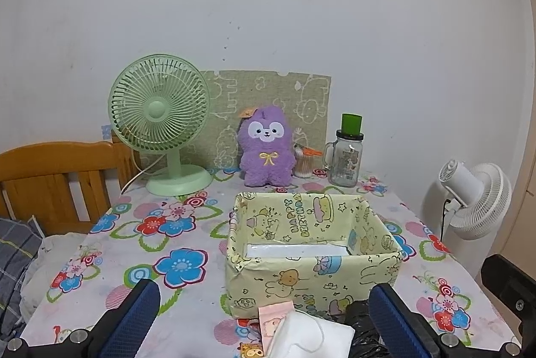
**Question:** To slip past the green lid without contact, should the gripper travel along the right or left part of the frame?
**Answer:** left

**Question:** If the purple plush toy's image x-coordinate (increasing rightward) were mistakenly reported using the green desk fan at (161, 123)'s, would the value be too small or too large?
**Answer:** too small

**Question:** If a sheet slid horizontally across the camera's lens and covered the purple plush toy before the white floor fan at (474, 200), which side did it come in from, left or right?
**Answer:** left

**Question:** Is the x-value of the white floor fan at (474, 200) larger than that of the green lid in the image?
**Answer:** yes

**Question:** Which side edge of the image, left or right, would the green desk fan at (161, 123) reach if pushed sideways along the longest route out?
**Answer:** right

